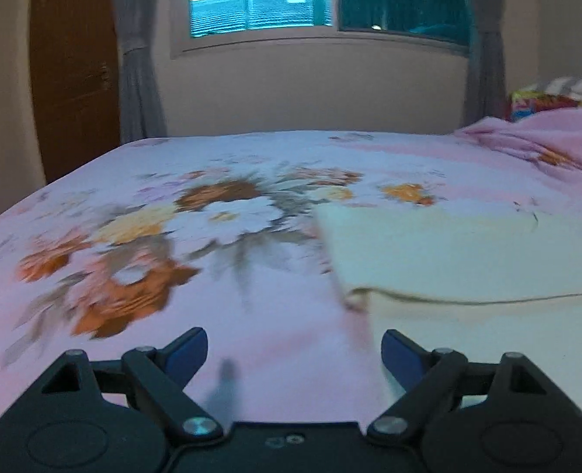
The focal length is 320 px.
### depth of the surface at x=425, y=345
Roughly 0.18 m

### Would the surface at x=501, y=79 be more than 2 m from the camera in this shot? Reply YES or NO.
NO

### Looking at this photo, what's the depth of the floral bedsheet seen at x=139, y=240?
Roughly 0.34 m

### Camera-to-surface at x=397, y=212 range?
Roughly 0.36 m

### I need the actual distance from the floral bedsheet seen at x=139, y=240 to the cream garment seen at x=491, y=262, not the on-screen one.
Roughly 0.37 m

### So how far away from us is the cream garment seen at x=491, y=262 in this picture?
Roughly 0.26 m

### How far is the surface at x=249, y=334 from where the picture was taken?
Roughly 0.20 m

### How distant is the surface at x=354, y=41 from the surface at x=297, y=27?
Roughly 0.30 m

